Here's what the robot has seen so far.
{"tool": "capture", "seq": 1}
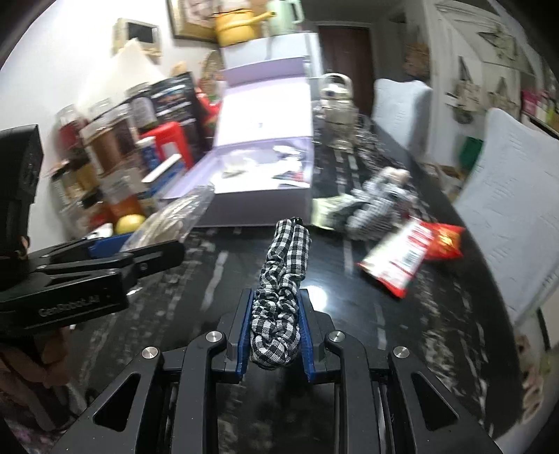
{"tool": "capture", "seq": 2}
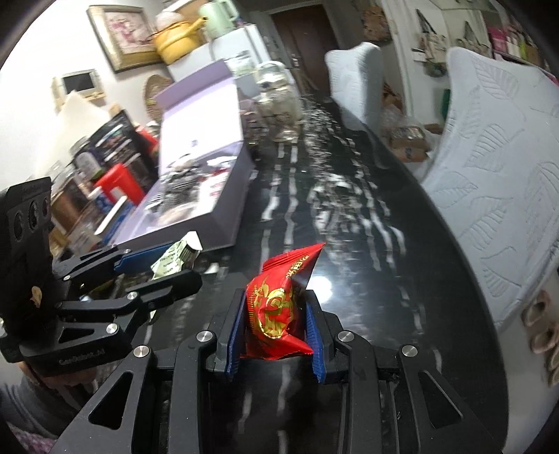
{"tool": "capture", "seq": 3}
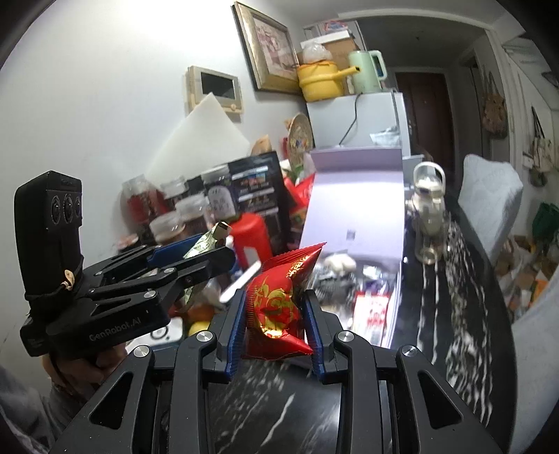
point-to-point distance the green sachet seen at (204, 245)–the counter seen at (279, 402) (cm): 24.2
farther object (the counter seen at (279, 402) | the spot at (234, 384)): spot at (234, 384)
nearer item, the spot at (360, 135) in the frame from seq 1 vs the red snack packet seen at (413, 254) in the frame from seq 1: red snack packet seen at (413, 254) in the frame from seq 1
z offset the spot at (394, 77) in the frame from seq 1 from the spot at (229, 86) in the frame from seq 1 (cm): 171.9
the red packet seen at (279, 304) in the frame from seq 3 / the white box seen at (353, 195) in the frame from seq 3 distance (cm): 41.3
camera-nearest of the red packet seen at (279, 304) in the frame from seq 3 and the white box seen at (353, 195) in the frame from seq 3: red packet
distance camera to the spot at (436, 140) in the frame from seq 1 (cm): 144.2
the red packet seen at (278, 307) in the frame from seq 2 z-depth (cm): 9.7
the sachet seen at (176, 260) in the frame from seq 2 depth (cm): 15.0
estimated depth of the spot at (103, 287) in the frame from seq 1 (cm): 7.2
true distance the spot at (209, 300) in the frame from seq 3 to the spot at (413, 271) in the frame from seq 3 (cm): 42.6
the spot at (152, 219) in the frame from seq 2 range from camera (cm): 40.1
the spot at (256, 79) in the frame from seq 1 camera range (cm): 46.9
